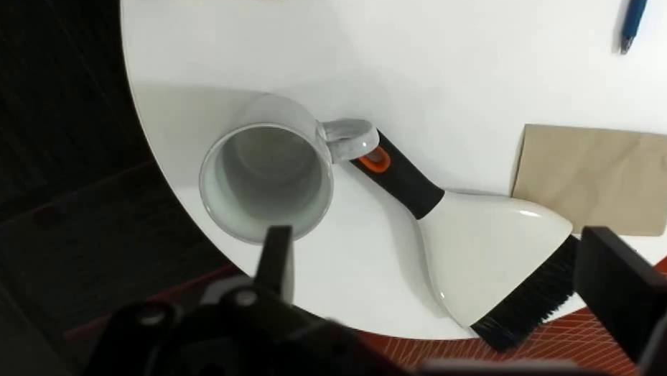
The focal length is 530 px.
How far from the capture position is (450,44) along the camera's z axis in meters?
0.456

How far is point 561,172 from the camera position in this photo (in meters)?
0.512

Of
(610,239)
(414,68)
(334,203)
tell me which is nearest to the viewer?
(610,239)

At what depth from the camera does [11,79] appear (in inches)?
44.10

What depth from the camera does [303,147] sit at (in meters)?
0.461

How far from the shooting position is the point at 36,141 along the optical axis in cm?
117.4

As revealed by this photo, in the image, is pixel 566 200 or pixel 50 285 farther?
pixel 50 285

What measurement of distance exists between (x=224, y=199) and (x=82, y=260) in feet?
3.510

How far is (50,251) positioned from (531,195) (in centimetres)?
117.0

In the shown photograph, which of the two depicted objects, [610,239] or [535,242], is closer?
[610,239]

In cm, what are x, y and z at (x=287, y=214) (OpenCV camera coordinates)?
(-3.6, 2.1, 41.2)

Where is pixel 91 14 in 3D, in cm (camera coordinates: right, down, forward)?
(-49.9, -35.9, 108.8)

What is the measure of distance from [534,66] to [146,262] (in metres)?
1.101

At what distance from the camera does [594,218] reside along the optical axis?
53.4 centimetres

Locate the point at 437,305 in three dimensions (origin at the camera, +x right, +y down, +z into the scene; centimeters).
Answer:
(10.9, 12.4, 55.3)

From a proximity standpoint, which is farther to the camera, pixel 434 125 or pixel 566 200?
pixel 566 200

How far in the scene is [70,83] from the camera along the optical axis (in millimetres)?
1134

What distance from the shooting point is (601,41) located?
18.36 inches

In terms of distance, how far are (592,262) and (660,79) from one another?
0.422 metres

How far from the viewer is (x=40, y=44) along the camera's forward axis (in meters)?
1.100

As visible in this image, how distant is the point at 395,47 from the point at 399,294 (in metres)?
0.249

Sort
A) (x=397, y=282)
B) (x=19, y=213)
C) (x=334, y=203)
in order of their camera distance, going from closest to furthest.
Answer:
(x=334, y=203) < (x=397, y=282) < (x=19, y=213)

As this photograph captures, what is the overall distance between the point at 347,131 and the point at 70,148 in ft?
3.119
